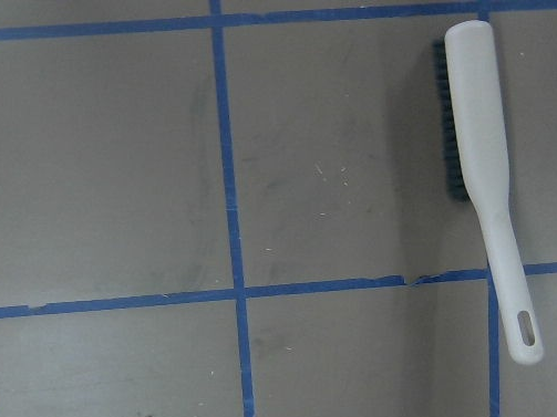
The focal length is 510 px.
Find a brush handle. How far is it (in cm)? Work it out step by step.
Position in the image: (474, 83)
Opposite edges: (464, 22), (518, 361)
Apparent span = √((518 - 464)² + (361 - 22)²) = 343 px
Physical span ≈ 27.1 cm
Distance from the camera = focal length × physical span / apparent span = 510 × 27.1 / 343 = 40.3 cm
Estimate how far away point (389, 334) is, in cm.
48.2
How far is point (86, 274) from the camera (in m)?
0.459
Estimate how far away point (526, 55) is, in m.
0.456
